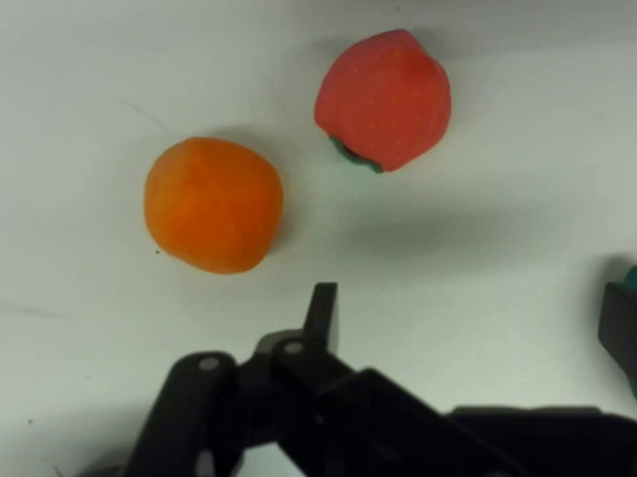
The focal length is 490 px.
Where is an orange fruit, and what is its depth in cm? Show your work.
Pixel: (213, 205)
Edges: (145, 182), (279, 226)
Apparent size = √((279 - 145)² + (226 - 182)²) = 141 px
True size ≈ 5.6 cm
Distance = focal length × true size / apparent size = 490 × 5.6 / 141 = 19.5 cm
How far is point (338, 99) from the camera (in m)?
0.186
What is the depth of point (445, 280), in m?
0.234
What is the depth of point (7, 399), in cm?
23.5
